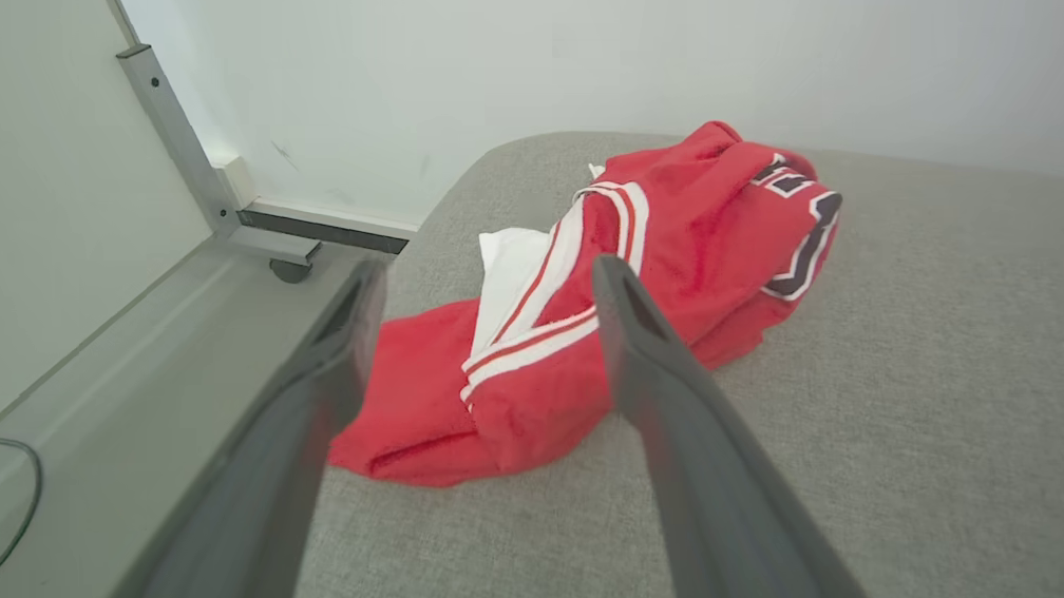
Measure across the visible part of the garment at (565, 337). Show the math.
True size ~ 23.0 cm
Edges: (375, 477), (806, 162)
Size in pixels = sqrt((806 - 375)**2 + (477 - 162)**2) = 534 px
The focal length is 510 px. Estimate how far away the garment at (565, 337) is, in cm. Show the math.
Depth = focal length * true size / size in pixels = 510 * 23.0 / 534 = 22.0 cm
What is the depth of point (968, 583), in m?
0.156
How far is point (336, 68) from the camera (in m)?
0.694
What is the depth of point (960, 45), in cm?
42.6
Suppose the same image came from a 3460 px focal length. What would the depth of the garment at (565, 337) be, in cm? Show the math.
Depth = focal length * true size / size in pixels = 3460 * 23.0 / 534 = 149.0 cm
